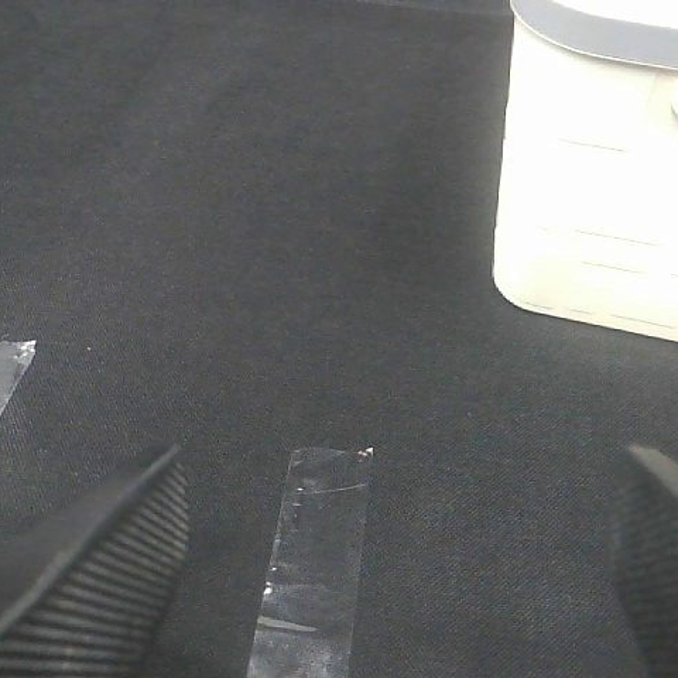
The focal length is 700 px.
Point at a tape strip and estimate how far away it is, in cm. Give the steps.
Position in the image: (304, 629)
Endpoints: (272, 559), (357, 569)
Size in pixels = √((357 - 272)² + (569 - 559)²) = 86 px
Real size ≈ 4.2 cm
Depth = focal length · real size / size in pixels = 700 · 4.2 / 86 = 34.2 cm
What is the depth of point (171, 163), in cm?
53.1
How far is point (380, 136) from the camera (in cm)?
56.0
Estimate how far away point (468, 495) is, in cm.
37.1
